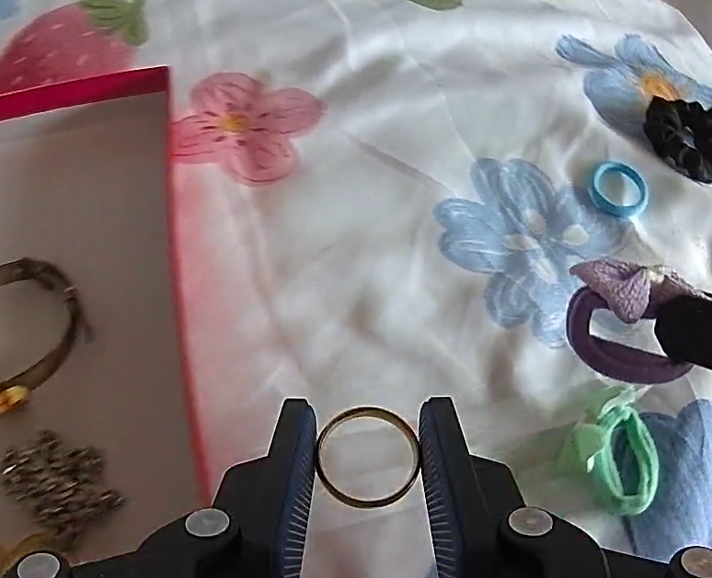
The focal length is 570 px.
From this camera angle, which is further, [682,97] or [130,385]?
[682,97]

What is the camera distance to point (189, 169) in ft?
0.839

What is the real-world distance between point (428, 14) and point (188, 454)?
12.35 inches

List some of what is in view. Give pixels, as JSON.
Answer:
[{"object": "red box", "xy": [176, 232]}, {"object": "gold ring", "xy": [369, 458]}, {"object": "green hair tie", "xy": [622, 458]}, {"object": "chain", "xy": [61, 485]}, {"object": "metal bangle", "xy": [19, 329]}]

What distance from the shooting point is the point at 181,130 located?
10.61 inches

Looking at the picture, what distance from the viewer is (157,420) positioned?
0.185 m

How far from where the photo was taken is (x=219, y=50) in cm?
30.1

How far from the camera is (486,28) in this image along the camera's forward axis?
359 millimetres

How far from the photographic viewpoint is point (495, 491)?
8.9cm

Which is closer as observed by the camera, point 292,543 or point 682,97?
point 292,543

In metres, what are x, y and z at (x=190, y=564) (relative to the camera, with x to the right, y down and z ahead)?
(-0.024, 0.040, 0.072)

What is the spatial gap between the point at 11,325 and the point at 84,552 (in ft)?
0.319

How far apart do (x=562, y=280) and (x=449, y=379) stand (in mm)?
82

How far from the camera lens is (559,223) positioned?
0.275 metres

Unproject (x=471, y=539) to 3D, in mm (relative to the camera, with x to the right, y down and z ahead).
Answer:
(17, 38, 79)

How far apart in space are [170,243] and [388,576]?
14.6cm

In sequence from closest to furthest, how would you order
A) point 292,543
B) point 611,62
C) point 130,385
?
point 292,543
point 130,385
point 611,62

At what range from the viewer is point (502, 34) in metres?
0.362
